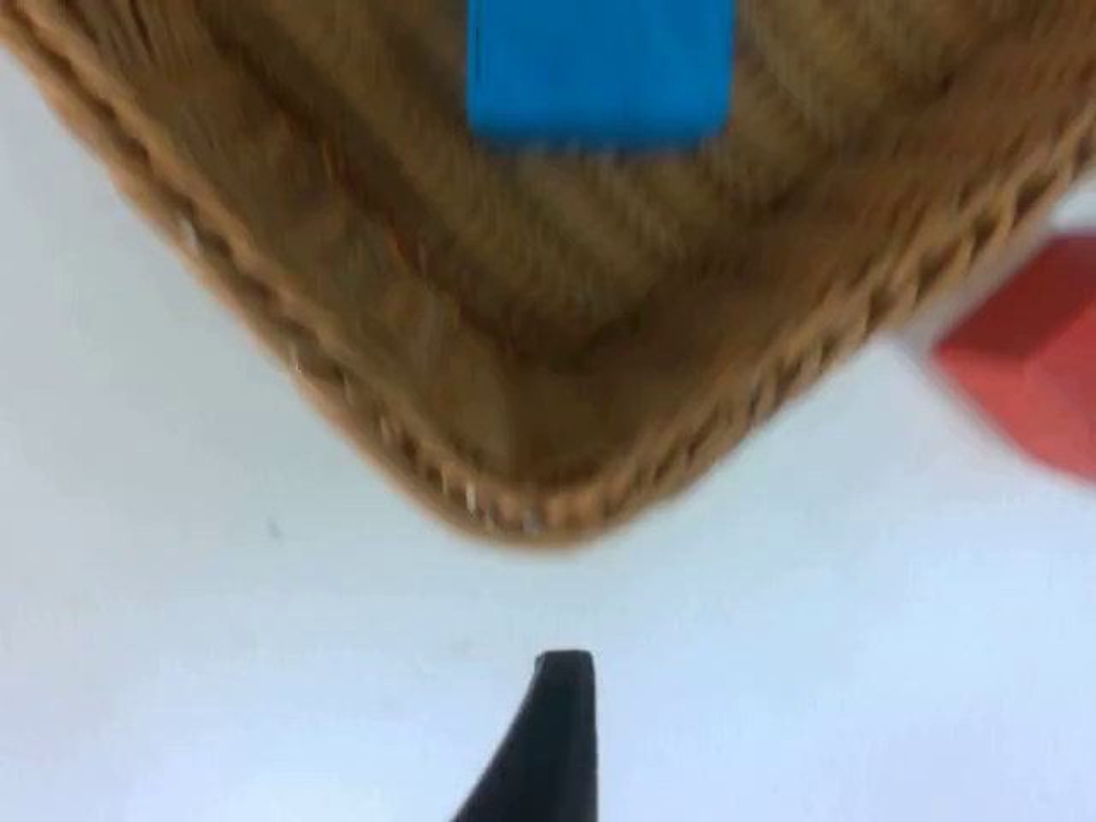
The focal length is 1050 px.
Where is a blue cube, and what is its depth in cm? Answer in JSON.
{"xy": [600, 71], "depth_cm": 19.6}
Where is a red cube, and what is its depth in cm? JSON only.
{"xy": [1030, 369], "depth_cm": 23.0}
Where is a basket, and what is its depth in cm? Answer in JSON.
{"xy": [514, 446], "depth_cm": 22.3}
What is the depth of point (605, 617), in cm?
27.9
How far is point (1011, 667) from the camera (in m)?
0.286
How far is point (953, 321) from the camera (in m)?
0.269
